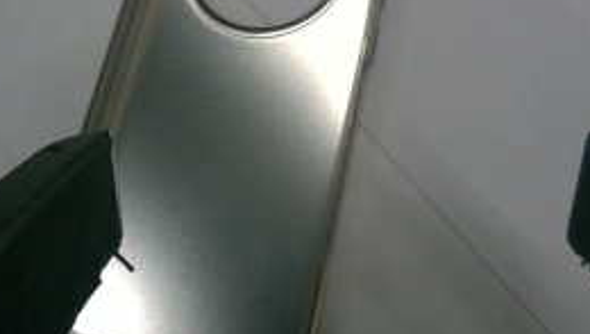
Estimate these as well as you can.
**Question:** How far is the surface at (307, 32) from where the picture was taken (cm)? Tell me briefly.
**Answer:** 15 centimeters from the camera.

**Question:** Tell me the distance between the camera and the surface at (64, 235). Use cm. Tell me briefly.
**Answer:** About 7 centimeters.

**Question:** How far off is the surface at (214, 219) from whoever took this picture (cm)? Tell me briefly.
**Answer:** 15 centimeters from the camera.

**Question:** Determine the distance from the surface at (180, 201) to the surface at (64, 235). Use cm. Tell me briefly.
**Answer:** The distance is about 7 centimeters.

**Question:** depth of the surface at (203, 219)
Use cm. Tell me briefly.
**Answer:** It's 15 centimeters away.

